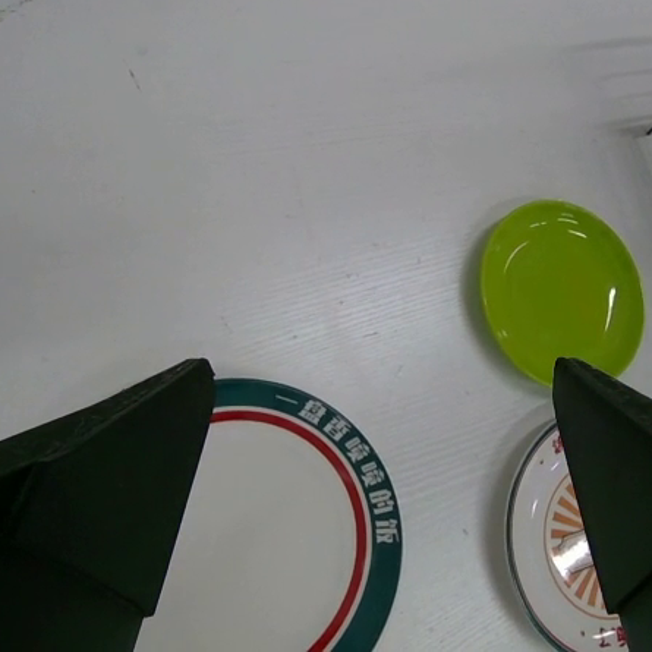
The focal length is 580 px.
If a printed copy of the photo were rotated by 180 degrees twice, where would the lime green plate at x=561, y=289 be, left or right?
right
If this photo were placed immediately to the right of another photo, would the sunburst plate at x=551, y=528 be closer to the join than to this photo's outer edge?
no
